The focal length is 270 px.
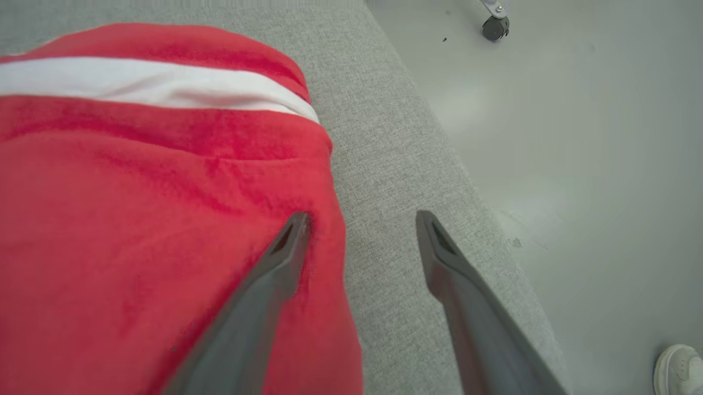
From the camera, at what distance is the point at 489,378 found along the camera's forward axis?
0.05m

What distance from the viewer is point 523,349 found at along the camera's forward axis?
0.181 ft

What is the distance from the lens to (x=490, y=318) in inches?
2.45

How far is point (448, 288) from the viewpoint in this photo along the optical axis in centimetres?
7.6

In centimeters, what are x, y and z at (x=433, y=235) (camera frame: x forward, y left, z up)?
(9.0, -2.7, -1.3)

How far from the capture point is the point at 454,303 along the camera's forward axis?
0.235 feet

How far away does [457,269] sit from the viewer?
0.250ft

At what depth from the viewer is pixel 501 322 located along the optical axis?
0.200ft

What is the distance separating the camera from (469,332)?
62 mm

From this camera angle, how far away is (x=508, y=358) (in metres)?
0.05
